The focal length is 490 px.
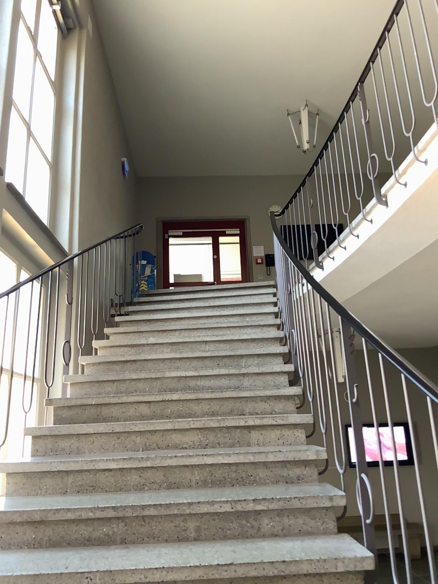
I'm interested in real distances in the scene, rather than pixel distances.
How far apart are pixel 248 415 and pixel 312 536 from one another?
3.16 feet

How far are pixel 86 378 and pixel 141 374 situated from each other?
40cm

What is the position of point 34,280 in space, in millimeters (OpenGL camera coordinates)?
(-1154, 33, -3047)

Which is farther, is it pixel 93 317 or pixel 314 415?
pixel 93 317

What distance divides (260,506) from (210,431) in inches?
28.1

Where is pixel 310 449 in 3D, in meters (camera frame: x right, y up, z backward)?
(0.46, -0.81, -2.40)

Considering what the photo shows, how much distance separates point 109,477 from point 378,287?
3.24 meters

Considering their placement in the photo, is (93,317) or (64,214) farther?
(64,214)

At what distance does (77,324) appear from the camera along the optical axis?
12.3 feet

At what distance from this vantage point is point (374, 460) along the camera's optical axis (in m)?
1.86

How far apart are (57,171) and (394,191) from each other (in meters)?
3.12

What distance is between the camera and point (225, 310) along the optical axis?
472 centimetres

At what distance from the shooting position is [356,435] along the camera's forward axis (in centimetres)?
201

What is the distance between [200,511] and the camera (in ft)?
6.63

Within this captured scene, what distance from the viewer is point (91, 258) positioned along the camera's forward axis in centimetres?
427

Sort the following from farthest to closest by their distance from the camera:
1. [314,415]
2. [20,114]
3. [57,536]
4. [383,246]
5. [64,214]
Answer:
[64,214] > [383,246] > [20,114] > [314,415] > [57,536]

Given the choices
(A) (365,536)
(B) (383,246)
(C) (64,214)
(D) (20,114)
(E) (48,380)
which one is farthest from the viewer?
(C) (64,214)

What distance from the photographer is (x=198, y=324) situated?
174 inches

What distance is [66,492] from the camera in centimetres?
232

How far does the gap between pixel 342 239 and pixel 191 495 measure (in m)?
2.74

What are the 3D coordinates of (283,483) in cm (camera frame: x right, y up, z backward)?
(30, -93, -228)

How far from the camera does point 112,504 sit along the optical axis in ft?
6.68
